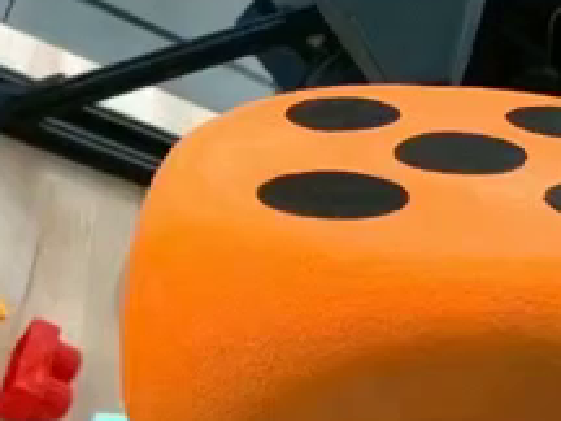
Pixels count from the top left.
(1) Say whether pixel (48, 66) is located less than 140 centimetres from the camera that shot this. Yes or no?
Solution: yes
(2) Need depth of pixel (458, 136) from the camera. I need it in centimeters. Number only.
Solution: 11.1
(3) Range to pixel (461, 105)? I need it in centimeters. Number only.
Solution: 12.4
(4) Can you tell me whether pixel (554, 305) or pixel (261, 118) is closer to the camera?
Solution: pixel (554, 305)
